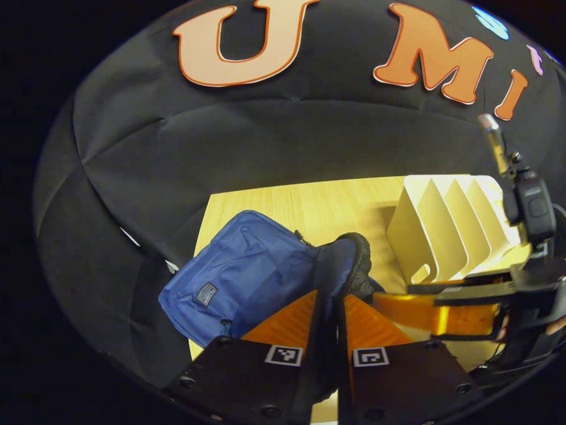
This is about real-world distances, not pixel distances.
- how far between the spot at (287, 228) and the spot at (297, 110)
- about 34.6 cm
- how far between the spot at (227, 190) and the spot at (376, 105)
- about 53.6 cm
- how far between the spot at (483, 231) and the spot at (479, 163)
- about 53.8 cm
- Depth of the spot at (297, 110) from the viewer?
- about 41.6 cm
- Which sits closer to the camera, the spot at (287, 228) or the spot at (483, 231), in this frame?
- the spot at (483, 231)
